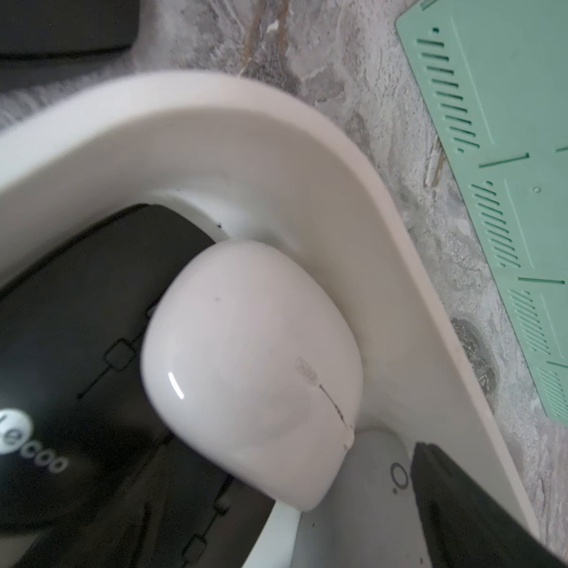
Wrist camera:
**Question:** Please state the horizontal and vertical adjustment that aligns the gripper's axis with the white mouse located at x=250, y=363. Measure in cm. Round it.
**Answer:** Needs 1 cm left and 3 cm up to point at the white mouse located at x=250, y=363.

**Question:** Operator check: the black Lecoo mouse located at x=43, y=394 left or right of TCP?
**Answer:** Confirmed: left.

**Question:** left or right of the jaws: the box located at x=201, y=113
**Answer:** Left, judging by the image.

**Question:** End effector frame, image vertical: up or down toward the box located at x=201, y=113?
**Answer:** That's a move up.

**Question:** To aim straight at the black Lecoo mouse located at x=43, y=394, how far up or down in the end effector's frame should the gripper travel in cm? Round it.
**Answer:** Looks like 3 cm up.

